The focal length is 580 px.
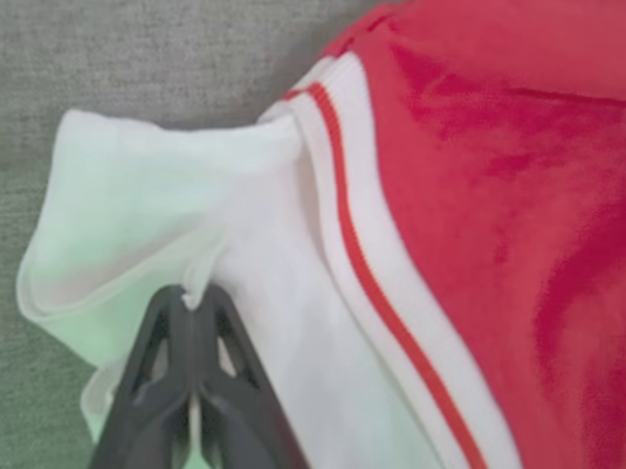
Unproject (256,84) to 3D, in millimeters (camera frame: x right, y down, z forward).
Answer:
(-14, -37, 140)

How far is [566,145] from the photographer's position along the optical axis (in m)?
0.160

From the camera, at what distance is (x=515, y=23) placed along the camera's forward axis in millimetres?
146

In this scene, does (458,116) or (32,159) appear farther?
(458,116)

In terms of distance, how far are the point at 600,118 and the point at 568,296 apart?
0.048 meters

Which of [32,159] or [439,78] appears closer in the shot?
[32,159]

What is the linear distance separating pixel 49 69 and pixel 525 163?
0.389 ft

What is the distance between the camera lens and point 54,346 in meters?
0.120

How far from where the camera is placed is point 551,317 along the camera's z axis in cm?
15.0

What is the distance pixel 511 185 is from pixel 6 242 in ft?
0.398

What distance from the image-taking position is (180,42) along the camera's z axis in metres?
0.134

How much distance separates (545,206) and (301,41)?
0.240ft

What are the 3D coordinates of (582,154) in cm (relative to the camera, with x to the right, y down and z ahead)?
(6.7, -2.0, 16.2)

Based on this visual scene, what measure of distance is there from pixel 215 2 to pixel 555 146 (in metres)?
0.093

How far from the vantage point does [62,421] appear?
4.75 inches

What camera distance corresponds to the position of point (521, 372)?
142 mm

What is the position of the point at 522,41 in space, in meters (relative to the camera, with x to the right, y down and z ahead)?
(0.049, -0.046, 0.146)

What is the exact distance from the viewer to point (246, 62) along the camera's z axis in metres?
0.139

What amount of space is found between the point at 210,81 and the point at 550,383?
10.7 centimetres

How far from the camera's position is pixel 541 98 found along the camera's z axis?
0.521 feet
